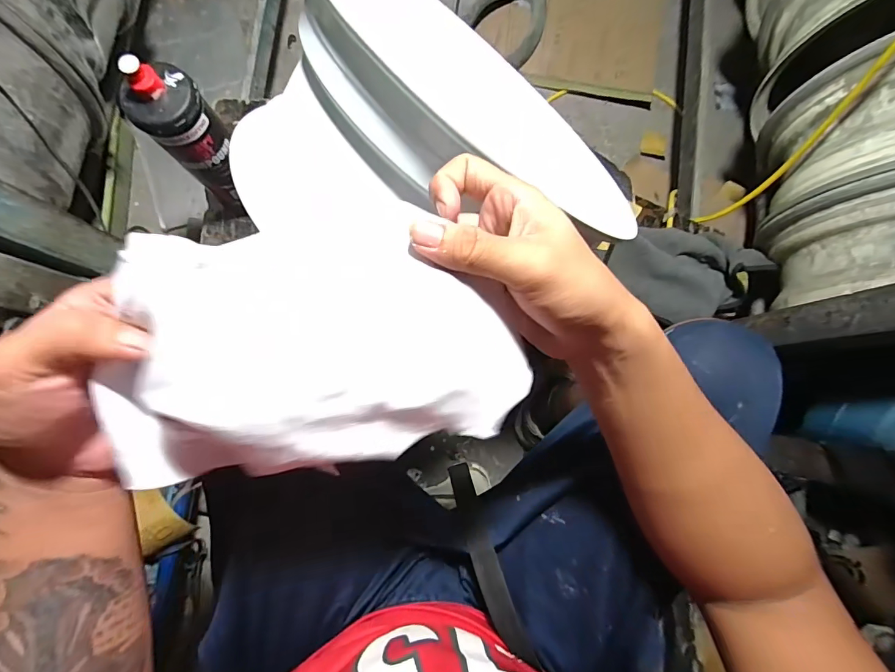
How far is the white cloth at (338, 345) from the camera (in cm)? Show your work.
Opposite edges: (90, 391), (518, 339)
Actual size ≈ 22.6 cm
Size in the image = √((518 − 90)² + (391 − 339)²) = 431 px
Focal length ≈ 410 px
Depth = focal length × actual size / size in the image = 410 × 22.6 / 431 = 21.5 cm
